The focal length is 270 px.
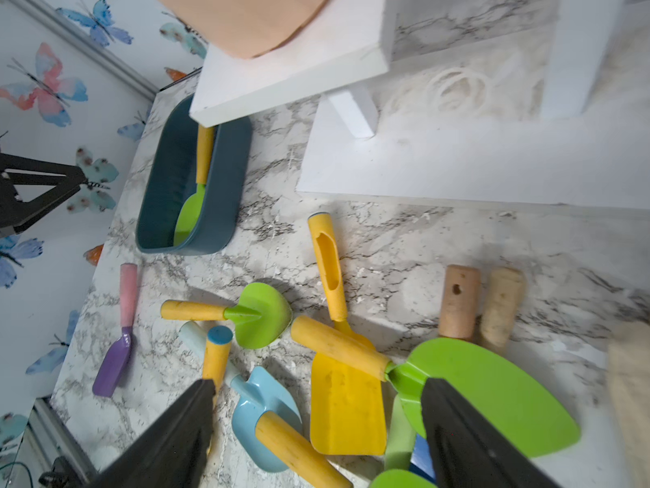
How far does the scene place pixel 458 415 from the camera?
7.3 centimetres

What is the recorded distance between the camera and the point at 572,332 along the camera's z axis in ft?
0.629

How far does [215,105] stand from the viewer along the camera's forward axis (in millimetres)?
187

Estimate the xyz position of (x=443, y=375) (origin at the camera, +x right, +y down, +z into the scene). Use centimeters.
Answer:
(8.2, 8.5, 19.4)

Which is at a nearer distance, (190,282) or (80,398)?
(190,282)

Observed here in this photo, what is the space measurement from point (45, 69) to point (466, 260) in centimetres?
86.4

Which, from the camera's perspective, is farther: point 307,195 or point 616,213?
point 307,195

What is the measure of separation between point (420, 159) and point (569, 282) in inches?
5.61

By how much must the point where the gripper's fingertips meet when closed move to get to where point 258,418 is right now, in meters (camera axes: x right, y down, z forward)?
(-0.068, 0.126, 0.198)

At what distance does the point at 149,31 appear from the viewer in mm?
556

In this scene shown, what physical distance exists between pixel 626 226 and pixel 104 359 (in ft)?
2.301

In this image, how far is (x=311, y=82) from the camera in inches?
6.08

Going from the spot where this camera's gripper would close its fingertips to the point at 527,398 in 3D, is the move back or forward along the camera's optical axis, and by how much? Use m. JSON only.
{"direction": "forward", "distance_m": 0.081}

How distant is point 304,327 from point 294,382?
0.215 feet

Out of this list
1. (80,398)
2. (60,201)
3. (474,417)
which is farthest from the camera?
(80,398)

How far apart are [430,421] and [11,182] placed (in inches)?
14.76

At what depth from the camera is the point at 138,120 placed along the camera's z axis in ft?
2.337

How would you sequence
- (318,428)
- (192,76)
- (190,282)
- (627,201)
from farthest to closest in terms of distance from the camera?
(192,76) → (190,282) → (318,428) → (627,201)

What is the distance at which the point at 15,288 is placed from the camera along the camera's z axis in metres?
0.537

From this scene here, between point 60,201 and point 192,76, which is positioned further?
point 192,76

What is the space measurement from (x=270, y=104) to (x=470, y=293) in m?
0.181

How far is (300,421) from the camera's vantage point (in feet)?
0.860

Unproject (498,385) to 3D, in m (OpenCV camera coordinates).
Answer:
(0.111, 0.085, 0.182)

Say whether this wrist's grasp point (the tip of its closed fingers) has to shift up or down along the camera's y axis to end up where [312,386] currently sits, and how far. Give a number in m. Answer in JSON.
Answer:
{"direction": "down", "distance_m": 0.073}

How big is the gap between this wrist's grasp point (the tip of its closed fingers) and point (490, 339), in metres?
0.156

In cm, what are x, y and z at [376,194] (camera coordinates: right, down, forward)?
(5.1, -4.6, 27.5)

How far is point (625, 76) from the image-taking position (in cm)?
20.2
